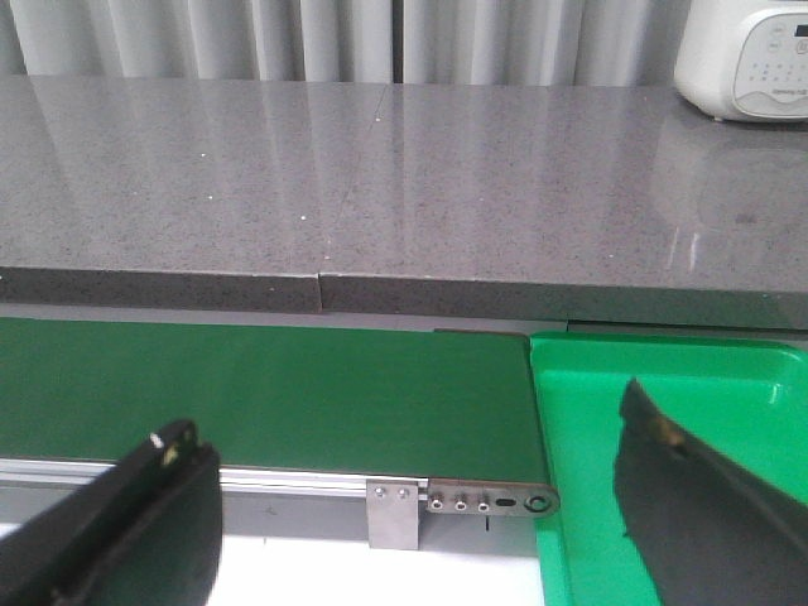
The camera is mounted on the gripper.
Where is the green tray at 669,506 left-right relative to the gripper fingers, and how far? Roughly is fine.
Taken left-right from the claw, the green tray at 669,506 is located 0.04 meters to the right.
